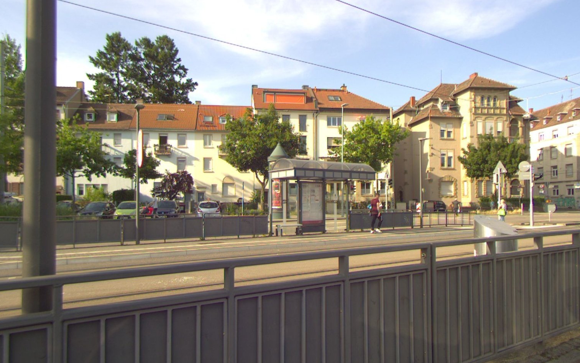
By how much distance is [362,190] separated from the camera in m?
49.1

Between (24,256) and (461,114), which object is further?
(461,114)

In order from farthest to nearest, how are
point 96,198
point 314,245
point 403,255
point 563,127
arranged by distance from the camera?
point 563,127, point 96,198, point 314,245, point 403,255

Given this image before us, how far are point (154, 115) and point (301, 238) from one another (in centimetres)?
4091

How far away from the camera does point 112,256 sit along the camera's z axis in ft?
31.0

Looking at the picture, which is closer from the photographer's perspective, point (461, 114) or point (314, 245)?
point (314, 245)

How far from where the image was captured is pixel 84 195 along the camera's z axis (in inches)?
1700

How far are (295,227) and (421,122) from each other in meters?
43.2

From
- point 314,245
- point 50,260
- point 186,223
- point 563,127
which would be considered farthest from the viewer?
point 563,127

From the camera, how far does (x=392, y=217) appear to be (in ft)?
64.2

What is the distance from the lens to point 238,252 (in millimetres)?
10731

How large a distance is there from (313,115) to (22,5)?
49.6 metres

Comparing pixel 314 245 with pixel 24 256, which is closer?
pixel 24 256

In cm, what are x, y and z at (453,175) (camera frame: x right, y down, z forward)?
(2237, -75, 5316)

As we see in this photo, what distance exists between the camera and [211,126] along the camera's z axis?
47826 mm

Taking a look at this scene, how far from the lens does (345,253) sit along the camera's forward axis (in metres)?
10.8

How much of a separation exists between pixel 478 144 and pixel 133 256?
1666 inches

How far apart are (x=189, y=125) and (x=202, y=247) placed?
127ft

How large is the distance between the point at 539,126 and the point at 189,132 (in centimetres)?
6500

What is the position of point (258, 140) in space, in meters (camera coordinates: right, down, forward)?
(-3.04, -3.70, 35.77)

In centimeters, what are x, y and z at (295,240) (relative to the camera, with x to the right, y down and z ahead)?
(17, 189, 1267)

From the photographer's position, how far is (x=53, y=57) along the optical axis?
1.36m

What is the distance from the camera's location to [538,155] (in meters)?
73.7
